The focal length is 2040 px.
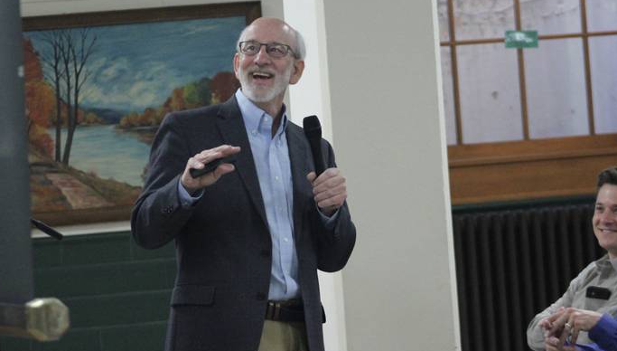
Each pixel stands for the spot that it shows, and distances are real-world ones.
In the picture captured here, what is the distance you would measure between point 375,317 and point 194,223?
3.33 m

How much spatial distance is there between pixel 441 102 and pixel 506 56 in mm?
3873

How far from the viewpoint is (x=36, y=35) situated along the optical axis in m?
13.0

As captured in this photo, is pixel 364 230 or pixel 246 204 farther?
pixel 364 230

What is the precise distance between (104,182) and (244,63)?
319 inches

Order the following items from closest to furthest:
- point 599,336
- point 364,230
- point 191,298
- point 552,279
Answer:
point 191,298
point 599,336
point 364,230
point 552,279

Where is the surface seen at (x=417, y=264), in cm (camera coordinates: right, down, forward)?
(43, 35, 801)

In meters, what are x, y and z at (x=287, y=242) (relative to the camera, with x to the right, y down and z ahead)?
(-0.05, 0.16, 4.81)

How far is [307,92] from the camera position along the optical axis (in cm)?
844

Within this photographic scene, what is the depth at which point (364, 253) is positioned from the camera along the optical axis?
26.2 feet

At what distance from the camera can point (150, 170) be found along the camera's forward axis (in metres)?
4.87

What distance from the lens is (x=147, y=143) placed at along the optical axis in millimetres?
13115

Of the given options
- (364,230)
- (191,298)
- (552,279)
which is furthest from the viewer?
(552,279)

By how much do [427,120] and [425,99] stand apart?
3.4 inches

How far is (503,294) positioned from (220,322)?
6.70 meters

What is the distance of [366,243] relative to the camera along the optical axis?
7965 mm

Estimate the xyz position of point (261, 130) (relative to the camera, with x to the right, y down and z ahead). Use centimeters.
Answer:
(-12, -11, 505)

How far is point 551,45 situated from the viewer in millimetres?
11964

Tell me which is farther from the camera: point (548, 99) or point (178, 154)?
point (548, 99)

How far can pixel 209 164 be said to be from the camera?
4092 millimetres

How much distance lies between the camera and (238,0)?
13.4 m

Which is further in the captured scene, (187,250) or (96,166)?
(96,166)

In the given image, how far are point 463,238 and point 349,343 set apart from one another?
3462 millimetres
